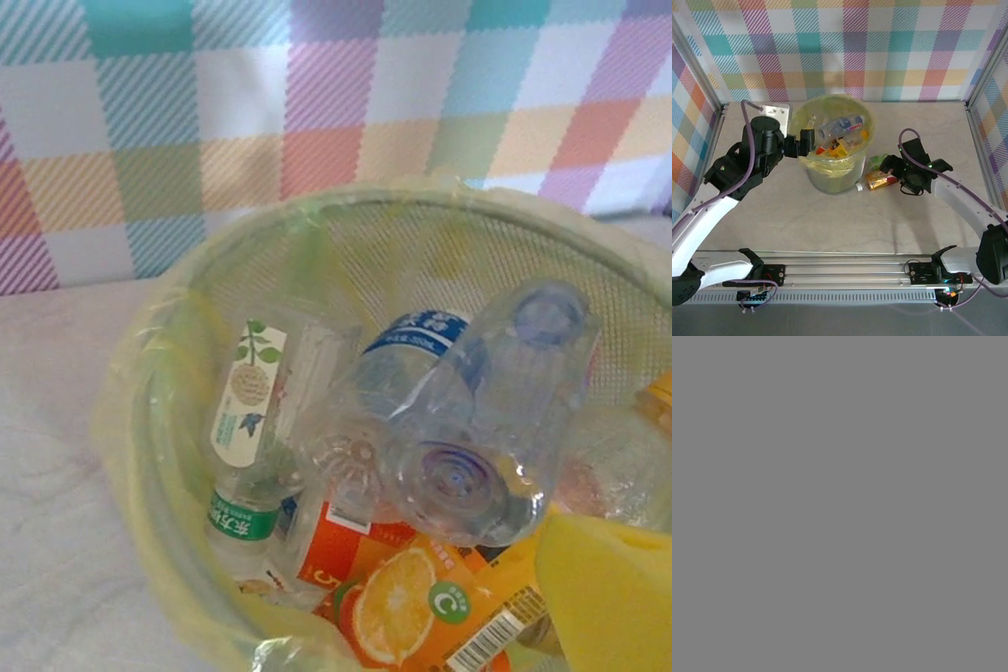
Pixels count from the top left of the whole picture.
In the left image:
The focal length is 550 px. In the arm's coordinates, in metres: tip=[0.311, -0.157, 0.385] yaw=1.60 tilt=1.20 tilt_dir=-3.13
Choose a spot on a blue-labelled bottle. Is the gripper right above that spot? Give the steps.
Blue-labelled bottle: at (433, 421)
Spot straight below the gripper: (246, 663)
Offset right in the picture: about 0.061 m
Offset up in the picture: about 0.065 m
Picture right, in the arm's axes = (cos(yaw), sin(yaw)) = (cos(1.60), sin(1.60)) = (-0.029, 1.000)
Picture up, in the arm's axes = (-sin(yaw), cos(yaw)) = (-1.000, -0.029)
Move = offset right * picture right + offset up * picture up = 0.061 * (-0.029, 1.000) + 0.065 * (-1.000, -0.029) = (-0.067, 0.059) m
Goal = tip + move = (0.311, -0.157) + (-0.067, 0.059) = (0.244, -0.098) m
Length of the move = sqrt((-0.067)^2 + 0.059^2) = 0.089 m
Lined up (within 0.02 m)? 0.089 >= 0.02, so no
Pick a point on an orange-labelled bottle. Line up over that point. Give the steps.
Orange-labelled bottle: at (384, 604)
Spot straight below the gripper: (246, 663)
Offset right in the picture: about 0.061 m
Offset up in the picture: about 0.038 m
Picture right, in the arm's axes = (cos(yaw), sin(yaw)) = (cos(1.60), sin(1.60)) = (-0.029, 1.000)
Picture up, in the arm's axes = (-sin(yaw), cos(yaw)) = (-1.000, -0.029)
Move = offset right * picture right + offset up * picture up = 0.061 * (-0.029, 1.000) + 0.038 * (-1.000, -0.029) = (-0.040, 0.060) m
Goal = tip + move = (0.311, -0.157) + (-0.040, 0.060) = (0.271, -0.097) m
Length of the move = sqrt((-0.040)^2 + 0.060^2) = 0.072 m
Lined up already (within 0.02 m)? 0.072 >= 0.02, so no
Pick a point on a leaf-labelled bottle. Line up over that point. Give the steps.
Leaf-labelled bottle: at (252, 385)
Spot straight below the gripper: (246, 663)
Offset right in the picture: about 0.003 m
Offset up in the picture: about 0.142 m
Picture right, in the arm's axes = (cos(yaw), sin(yaw)) = (cos(1.60), sin(1.60)) = (-0.029, 1.000)
Picture up, in the arm's axes = (-sin(yaw), cos(yaw)) = (-1.000, -0.029)
Move = offset right * picture right + offset up * picture up = 0.003 * (-0.029, 1.000) + 0.142 * (-1.000, -0.029) = (-0.142, -0.001) m
Goal = tip + move = (0.311, -0.157) + (-0.142, -0.001) = (0.169, -0.158) m
Length of the move = sqrt((-0.142)^2 + (-0.001)^2) = 0.142 m
Lined up already (within 0.02 m)? 0.142 >= 0.02, so no
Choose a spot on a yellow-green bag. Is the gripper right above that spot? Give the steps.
Yellow-green bag: at (122, 421)
Spot straight below the gripper: (246, 663)
Offset right in the picture: about -0.047 m
Offset up in the picture: about 0.077 m
Picture right, in the arm's axes = (cos(yaw), sin(yaw)) = (cos(1.60), sin(1.60)) = (-0.029, 1.000)
Picture up, in the arm's axes = (-sin(yaw), cos(yaw)) = (-1.000, -0.029)
Move = offset right * picture right + offset up * picture up = -0.047 * (-0.029, 1.000) + 0.077 * (-1.000, -0.029) = (-0.076, -0.049) m
Goal = tip + move = (0.311, -0.157) + (-0.076, -0.049) = (0.235, -0.206) m
Length of the move = sqrt((-0.076)^2 + (-0.049)^2) = 0.090 m
Lined up (within 0.02 m)? 0.090 >= 0.02, so no
